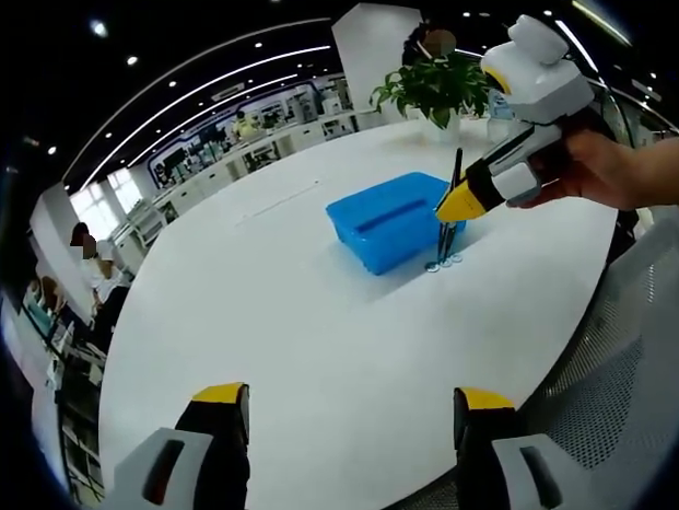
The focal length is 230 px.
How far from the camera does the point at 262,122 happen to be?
431.9 cm

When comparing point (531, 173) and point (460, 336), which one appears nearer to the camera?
point (531, 173)

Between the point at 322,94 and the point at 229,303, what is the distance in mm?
5597

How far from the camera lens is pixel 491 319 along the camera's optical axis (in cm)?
17.8

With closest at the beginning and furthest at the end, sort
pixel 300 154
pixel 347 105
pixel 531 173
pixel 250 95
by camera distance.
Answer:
pixel 531 173 → pixel 300 154 → pixel 347 105 → pixel 250 95

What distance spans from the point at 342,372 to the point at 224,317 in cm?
19.1

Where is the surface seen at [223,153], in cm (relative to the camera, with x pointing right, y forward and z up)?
(-254.6, 425.6, 225.0)

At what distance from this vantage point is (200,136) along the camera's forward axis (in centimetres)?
391.6

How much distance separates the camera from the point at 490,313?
0.183 m

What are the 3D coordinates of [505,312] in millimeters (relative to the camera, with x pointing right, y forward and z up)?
(162, 178, -53)

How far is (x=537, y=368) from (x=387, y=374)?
5.42 inches

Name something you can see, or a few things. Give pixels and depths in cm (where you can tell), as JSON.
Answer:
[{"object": "potted plant", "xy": [434, 84], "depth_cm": 46.8}, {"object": "washers", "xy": [442, 263]}, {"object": "container", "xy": [390, 217], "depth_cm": 33.8}]

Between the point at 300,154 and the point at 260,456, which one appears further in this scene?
the point at 300,154

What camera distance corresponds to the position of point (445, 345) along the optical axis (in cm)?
17.6

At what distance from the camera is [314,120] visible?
275.2cm

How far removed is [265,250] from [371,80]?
3291mm

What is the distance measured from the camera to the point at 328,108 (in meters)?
2.852

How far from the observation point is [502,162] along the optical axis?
0.123 m
